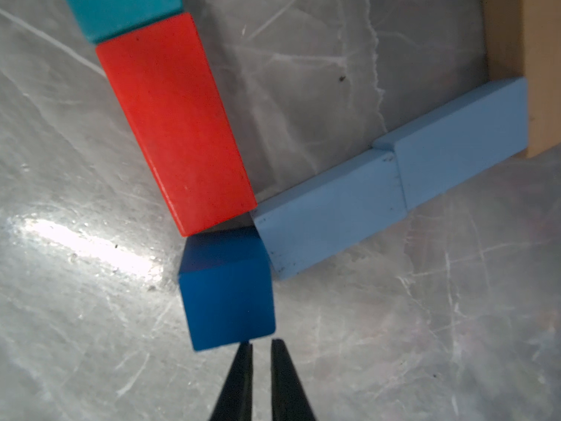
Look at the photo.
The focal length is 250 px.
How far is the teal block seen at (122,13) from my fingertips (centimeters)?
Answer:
Approx. 11.4 cm
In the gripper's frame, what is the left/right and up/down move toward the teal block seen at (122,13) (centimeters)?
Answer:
Left by 4.0 cm, up by 10.3 cm
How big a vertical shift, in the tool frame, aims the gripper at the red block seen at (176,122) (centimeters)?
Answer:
Up by 7.7 cm
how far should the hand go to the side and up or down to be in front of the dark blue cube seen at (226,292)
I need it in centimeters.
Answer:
Left by 1.2 cm, up by 3.0 cm
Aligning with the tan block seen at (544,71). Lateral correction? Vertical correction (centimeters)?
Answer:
Right by 11.3 cm, up by 9.1 cm
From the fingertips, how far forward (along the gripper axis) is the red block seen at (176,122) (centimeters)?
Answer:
Approx. 2.1 cm
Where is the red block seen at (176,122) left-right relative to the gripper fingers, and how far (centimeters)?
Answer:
Left by 2.8 cm
